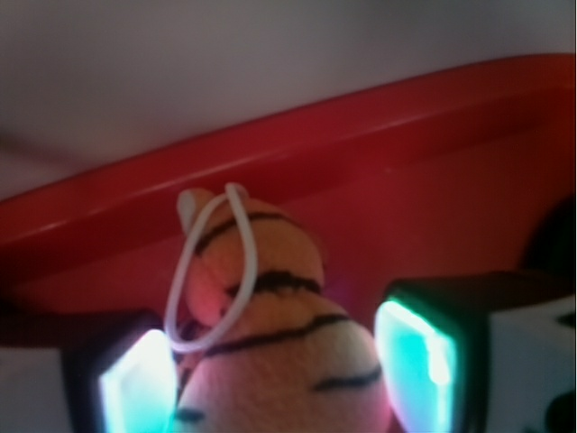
Query: what is distance of the surface at (127, 182) to the camera
Give it in cm.
Result: 7.2
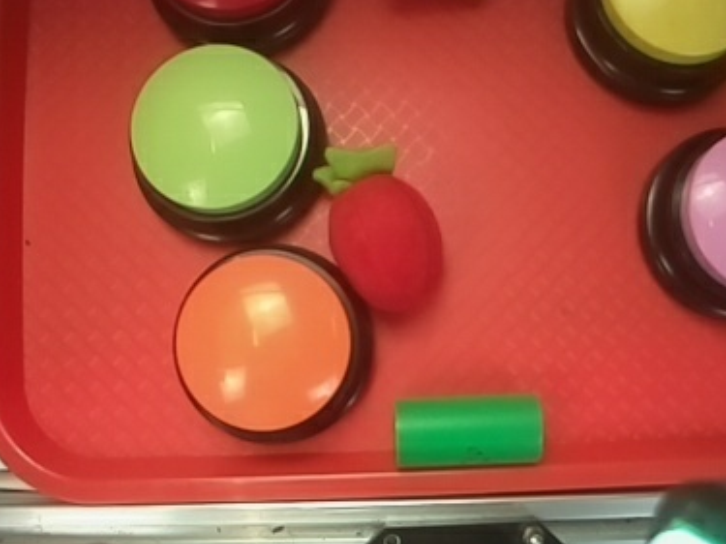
Query: what is distance of the surface at (637, 14) to the camera
Give it in cm.
Result: 27.8
